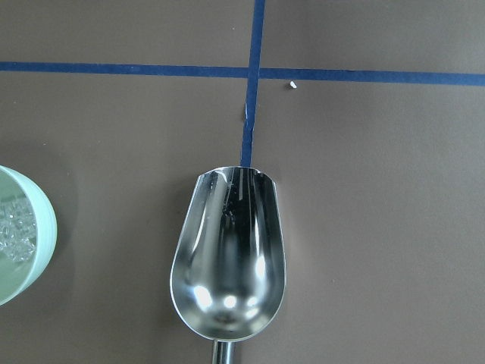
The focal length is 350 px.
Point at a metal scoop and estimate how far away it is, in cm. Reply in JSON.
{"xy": [228, 277], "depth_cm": 30.5}
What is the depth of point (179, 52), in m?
0.344
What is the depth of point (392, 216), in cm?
31.0
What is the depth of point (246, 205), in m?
0.313
